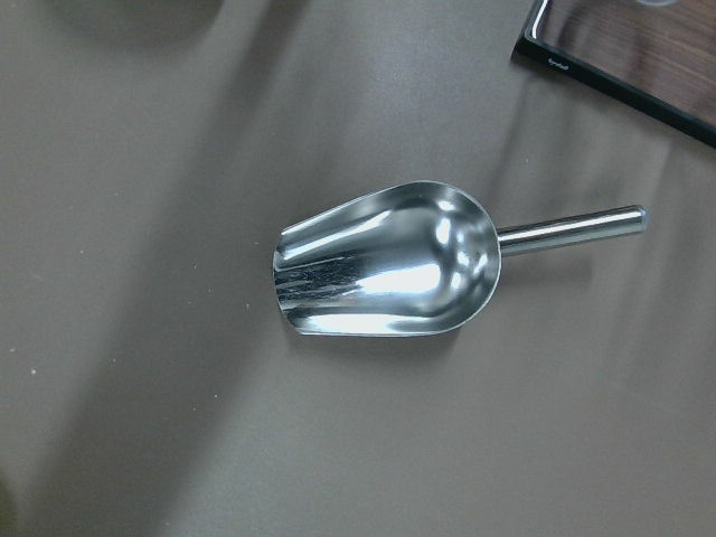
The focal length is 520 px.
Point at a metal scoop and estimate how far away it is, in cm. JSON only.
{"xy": [398, 262], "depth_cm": 33.7}
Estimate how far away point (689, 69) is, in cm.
38.7
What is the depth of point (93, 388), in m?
0.336
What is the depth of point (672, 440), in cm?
36.8
